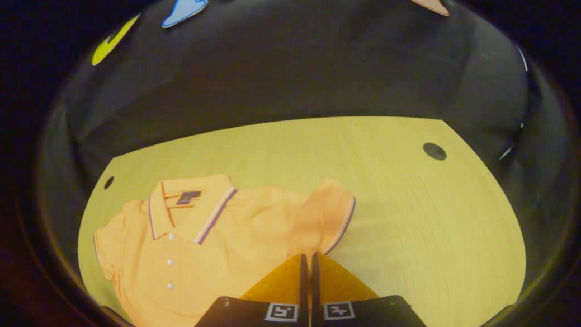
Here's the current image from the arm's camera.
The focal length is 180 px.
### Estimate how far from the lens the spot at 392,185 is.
Roughly 23.6 centimeters.

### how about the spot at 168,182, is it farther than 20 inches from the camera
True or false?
false

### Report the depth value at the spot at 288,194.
I'd estimate 25.5 centimeters.

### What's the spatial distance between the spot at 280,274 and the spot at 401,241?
They're about 15.7 centimeters apart.

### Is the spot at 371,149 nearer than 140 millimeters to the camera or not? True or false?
false

